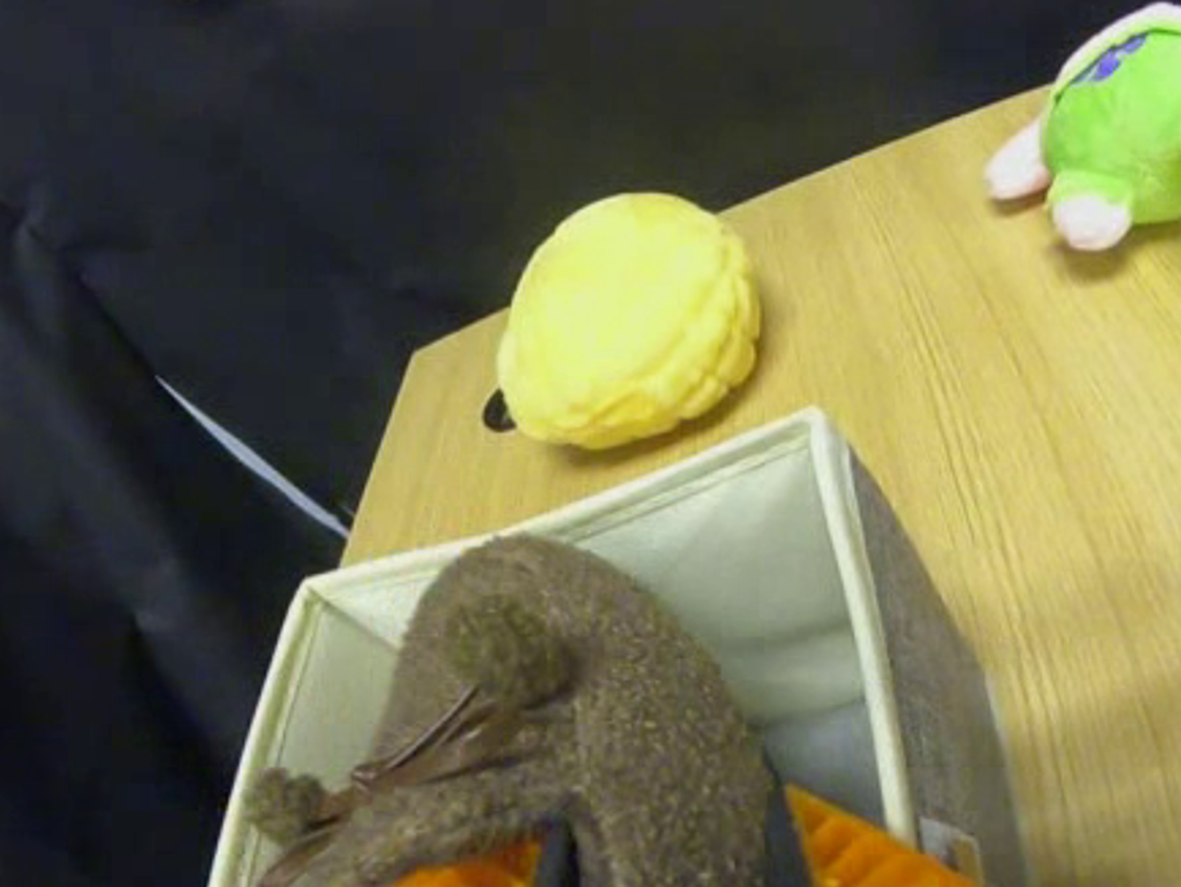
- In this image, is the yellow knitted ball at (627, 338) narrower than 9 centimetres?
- no
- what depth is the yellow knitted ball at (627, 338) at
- I'd estimate 46.3 centimetres.
